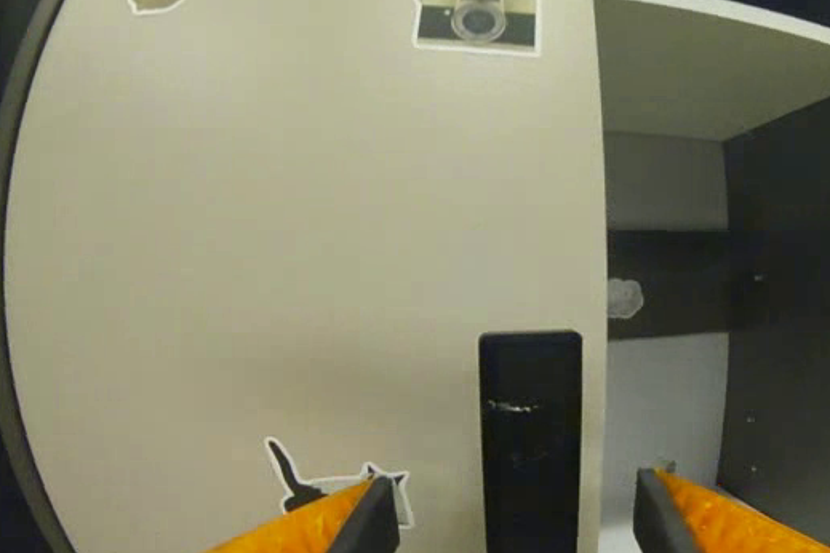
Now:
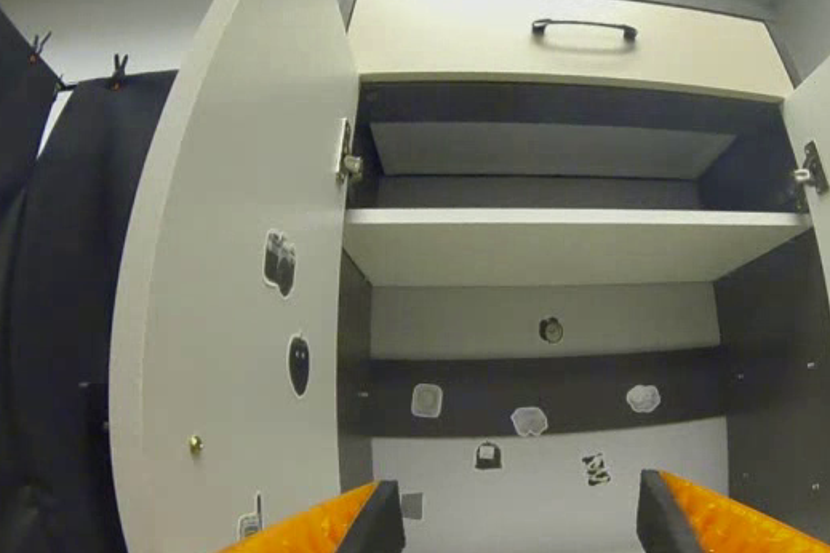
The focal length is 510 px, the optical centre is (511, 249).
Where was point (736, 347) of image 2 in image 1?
[753, 235]
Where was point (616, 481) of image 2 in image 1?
hidden
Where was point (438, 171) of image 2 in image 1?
out of view
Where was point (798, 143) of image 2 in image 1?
out of view
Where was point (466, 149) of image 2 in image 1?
out of view
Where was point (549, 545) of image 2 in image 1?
hidden
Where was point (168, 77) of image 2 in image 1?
out of view
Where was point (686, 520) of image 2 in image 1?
on the gripper
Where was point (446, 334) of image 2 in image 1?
hidden
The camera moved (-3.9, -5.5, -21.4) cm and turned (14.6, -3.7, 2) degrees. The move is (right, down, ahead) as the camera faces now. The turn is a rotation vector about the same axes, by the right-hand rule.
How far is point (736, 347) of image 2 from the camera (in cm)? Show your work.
Match in image 1: (753, 235)
Lens distortion: too large to triangulate
Estimated depth: about 66.5 cm
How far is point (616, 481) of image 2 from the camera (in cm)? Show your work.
Match in image 1: hidden, so can't triangulate
Estimated depth: about 66.3 cm
